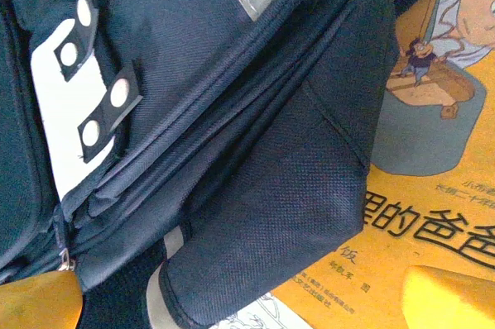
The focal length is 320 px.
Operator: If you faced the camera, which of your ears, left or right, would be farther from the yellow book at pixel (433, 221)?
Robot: right
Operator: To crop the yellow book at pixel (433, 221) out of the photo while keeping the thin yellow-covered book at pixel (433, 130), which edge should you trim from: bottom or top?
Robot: bottom
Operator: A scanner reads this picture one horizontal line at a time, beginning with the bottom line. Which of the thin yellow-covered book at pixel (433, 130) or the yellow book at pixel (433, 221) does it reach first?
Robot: the yellow book
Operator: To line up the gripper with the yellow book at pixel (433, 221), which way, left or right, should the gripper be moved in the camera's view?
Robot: right
